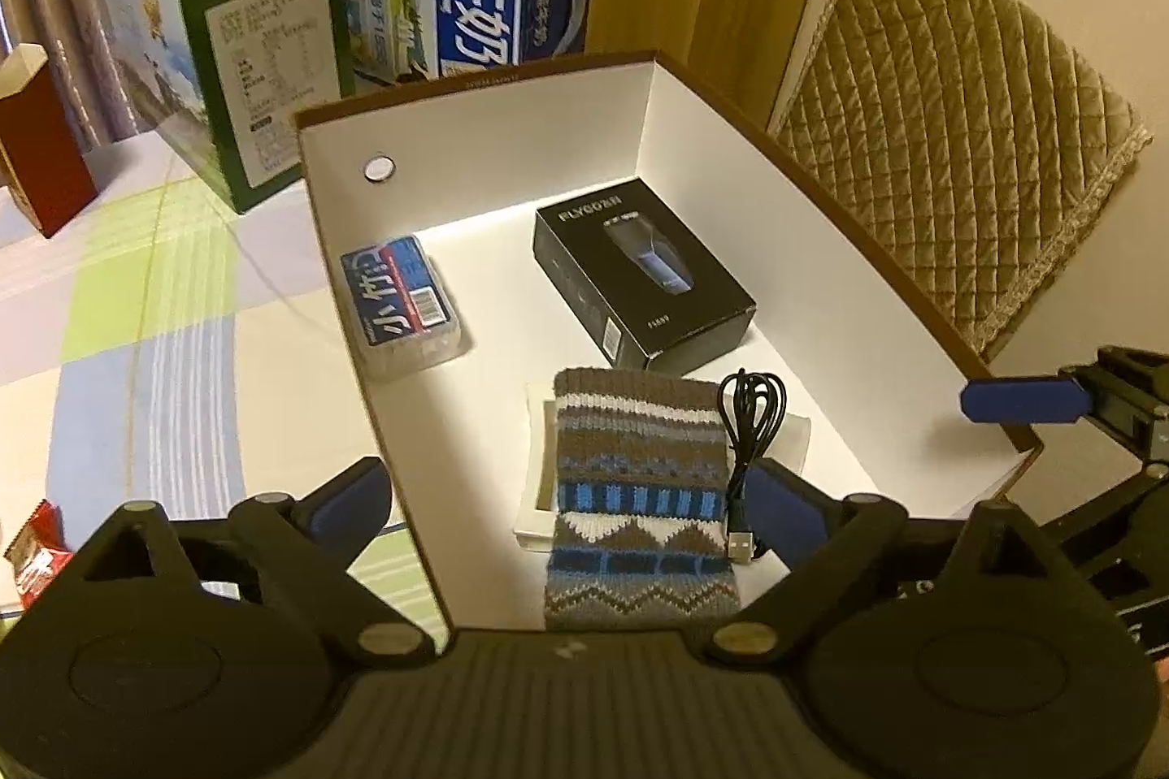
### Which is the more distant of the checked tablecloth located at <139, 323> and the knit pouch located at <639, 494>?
The checked tablecloth is the more distant one.

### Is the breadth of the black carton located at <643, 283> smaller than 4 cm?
no

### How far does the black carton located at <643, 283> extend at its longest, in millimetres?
Looks like 135 mm.

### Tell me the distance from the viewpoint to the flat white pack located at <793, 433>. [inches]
I'd say 12.2 in.

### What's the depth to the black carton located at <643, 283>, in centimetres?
Around 34.3 cm.

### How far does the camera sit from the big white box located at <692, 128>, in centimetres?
Roughly 38.7 cm.

